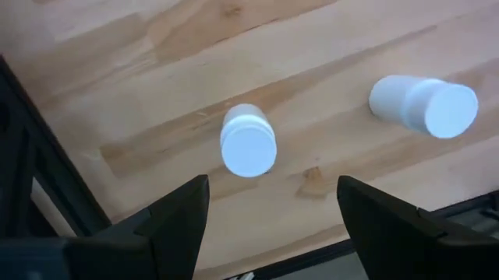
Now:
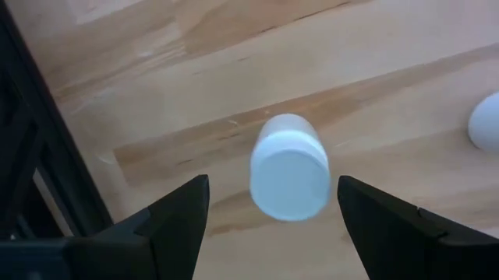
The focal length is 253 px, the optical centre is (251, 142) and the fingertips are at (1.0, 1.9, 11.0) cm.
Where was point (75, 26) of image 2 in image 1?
[54, 43]
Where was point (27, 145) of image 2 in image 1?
[24, 152]
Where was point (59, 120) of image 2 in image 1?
[44, 126]
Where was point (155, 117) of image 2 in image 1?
[134, 115]
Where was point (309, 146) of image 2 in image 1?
[261, 124]
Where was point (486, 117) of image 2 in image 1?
[381, 93]
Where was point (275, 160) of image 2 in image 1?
[239, 136]
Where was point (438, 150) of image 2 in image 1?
[351, 122]
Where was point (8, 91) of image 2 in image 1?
out of view
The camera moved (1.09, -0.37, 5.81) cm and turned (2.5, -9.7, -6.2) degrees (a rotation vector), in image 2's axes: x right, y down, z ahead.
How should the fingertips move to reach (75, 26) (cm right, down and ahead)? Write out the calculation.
Match in image 1: (54, 43)
Lens distortion: small
With the camera's turn undone = (54, 43) rotated by (-2.5, 9.7, 6.2) degrees = (127, 49)
Disparity in x = 127 − 75 = 52 px
Pixels from centre = 127 − 251 = -124 px
Depth = (focal length × move right − pixels from centre × move ahead) / disparity = (253 × 1.09 − (-124) × 5.81) / 52 = (275.77 − (-720.44)) / 52 = 996.21 / 52 = 19.2 cm
Right of the camera ≈ -13.6 cm
Down from the camera ≈ -9.0 cm
From the fingertips = (right, down, depth) − fingertips = (-13.6, -9.0, 19.2) − (1.0, 1.9, 11.0) = (-14.6, -10.9, 8.2) cm
If I closed now, would that point be between the fingertips? no
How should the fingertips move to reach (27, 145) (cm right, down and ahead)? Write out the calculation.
Match in image 1: (24, 152)
Lens distortion: small
With the camera's turn undone = (24, 152) rotated by (-2.5, 9.7, 6.2) degrees = (91, 142)
Disparity in x = 91 − 27 = 64 px
Pixels from centre = 91 − 251 = -160 px
Depth = (focal length × move right − pixels from centre × move ahead) / disparity = (253 × 1.09 − (-160) × 5.81) / 64 = (275.77 − (-929.6)) / 64 = 1205.37 / 64 = 18.8 cm
Right of the camera ≈ -16.9 cm
Down from the camera ≈ 0.3 cm
From the fingertips = (right, down, depth) − fingertips = (-16.9, 0.3, 18.8) − (1.0, 1.9, 11.0) = (-17.9, -1.6, 7.8) cm
If I closed now, would that point be between the fingertips? no
